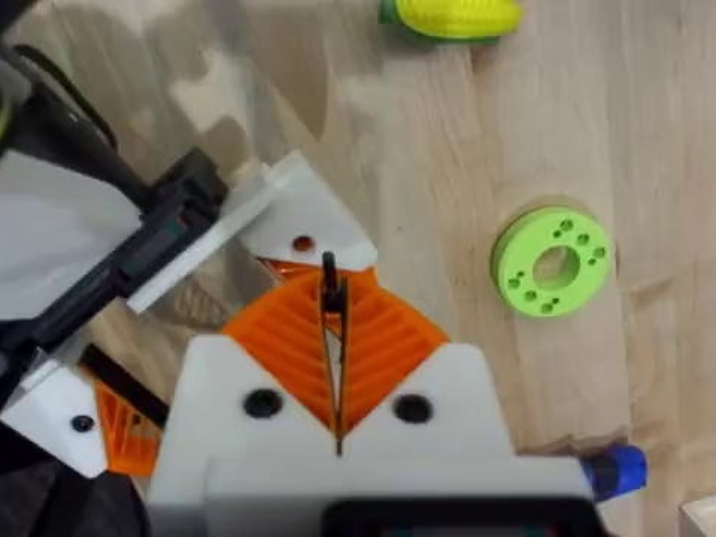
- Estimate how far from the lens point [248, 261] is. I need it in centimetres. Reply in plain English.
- About 41.0 cm.
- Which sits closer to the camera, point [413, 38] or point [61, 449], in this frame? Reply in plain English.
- Point [61, 449] is the nearer one.
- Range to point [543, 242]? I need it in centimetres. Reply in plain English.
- I'd say 41.6 cm.
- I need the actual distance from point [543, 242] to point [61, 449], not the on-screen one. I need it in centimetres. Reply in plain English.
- roughly 33.9 cm
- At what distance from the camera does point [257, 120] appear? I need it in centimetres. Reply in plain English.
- Estimated at 36.9 cm.
